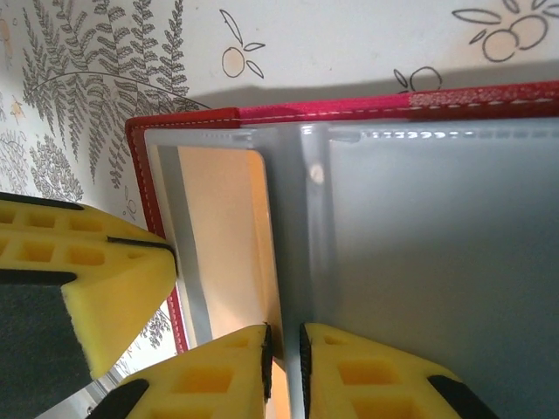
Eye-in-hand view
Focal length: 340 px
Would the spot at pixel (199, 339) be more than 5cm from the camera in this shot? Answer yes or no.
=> Yes.
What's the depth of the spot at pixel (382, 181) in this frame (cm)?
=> Approximately 6.8cm.
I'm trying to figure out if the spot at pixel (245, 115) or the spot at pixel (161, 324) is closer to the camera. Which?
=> The spot at pixel (245, 115).
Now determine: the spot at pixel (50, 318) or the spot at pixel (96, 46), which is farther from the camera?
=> The spot at pixel (96, 46).
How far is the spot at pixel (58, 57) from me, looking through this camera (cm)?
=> Approximately 15.7cm.
